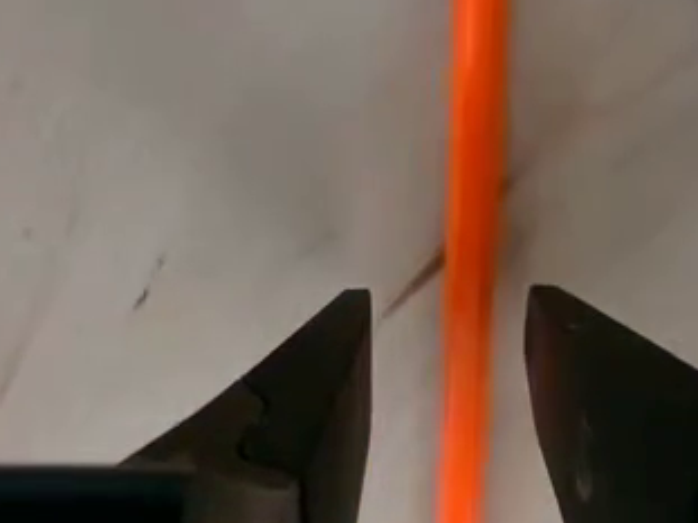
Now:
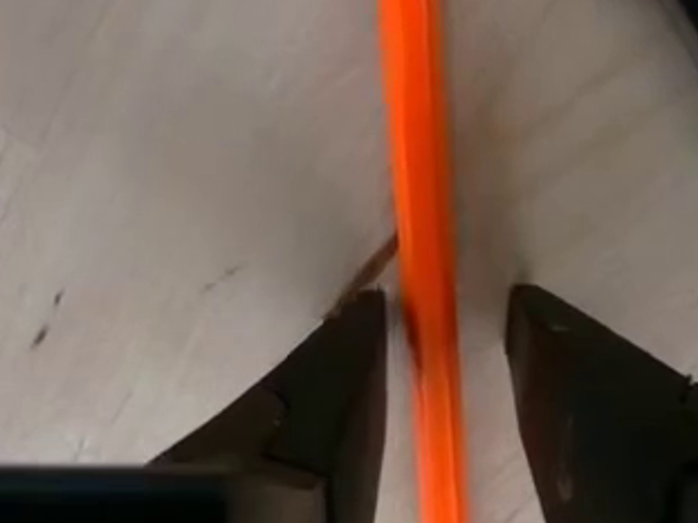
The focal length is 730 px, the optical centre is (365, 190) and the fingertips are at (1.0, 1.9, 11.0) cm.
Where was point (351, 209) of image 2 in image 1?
[434, 186]
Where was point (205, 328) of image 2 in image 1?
[290, 298]
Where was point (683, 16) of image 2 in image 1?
out of view
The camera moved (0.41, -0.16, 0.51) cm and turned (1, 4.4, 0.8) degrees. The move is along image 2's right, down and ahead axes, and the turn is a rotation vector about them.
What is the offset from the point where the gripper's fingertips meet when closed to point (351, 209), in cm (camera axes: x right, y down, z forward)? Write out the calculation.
Same point in image 1: (434, 186)
Lens distortion: small
Without the rotation = (434, 186) rotated by (-1, -4.4, -0.8) degrees = (378, 198)
Parallax in x = 378 - 351 = 27 px
Pixels from centre = 378 - 365 = 13 px
Depth = (focal length · move right - pixels from centre · move ahead) / parallax = (730 · 0.41 - 13 · 0.51) / 27 = (299.3 - 6.63) / 27 = 292.67 / 27 = 10.8 cm
Right of the camera = (x - centre x) · depth / focal length = (351 - 365) · 10.8 / 730 = -0.2 cm
Down from the camera = (y - centre y) · depth / focal length = (209 - 190) · 10.8 / 730 = 0.3 cm
Offset = (right, down, depth) - fingertips = (-0.2, 0.3, 10.8) - (1.0, 1.9, 11.0) = (-1.2, -1.6, -0.2) cm
Between the fingers? maybe
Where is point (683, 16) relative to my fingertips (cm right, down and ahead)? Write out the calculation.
Same point in image 1: out of view, so can't triangulate
Depth ≈ 9.2 cm
Right of the camera = (x - centre x) · depth / focal length = (683 - 365) · 9.2 / 730 = 4.0 cm
Down from the camera = (y - centre y) · depth / focal length = (16 - 190) · 9.2 / 730 = -2.2 cm
Offset = (right, down, depth) - fingertips = (4.0, -2.2, 9.2) - (1.0, 1.9, 11.0) = (3.0, -4.1, -1.8) cm
Between the fingers? no
